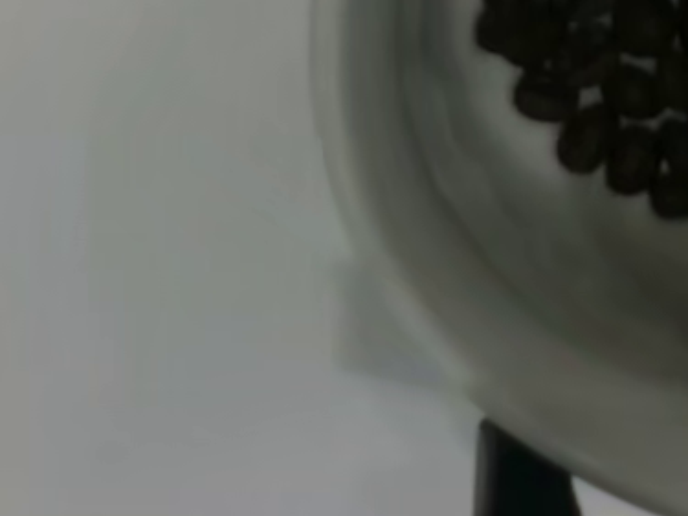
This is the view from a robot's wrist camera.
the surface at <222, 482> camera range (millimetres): 236
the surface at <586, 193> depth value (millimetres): 193
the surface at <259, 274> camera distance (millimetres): 216
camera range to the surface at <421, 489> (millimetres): 222
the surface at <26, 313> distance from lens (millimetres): 238
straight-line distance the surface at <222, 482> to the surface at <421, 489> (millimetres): 43
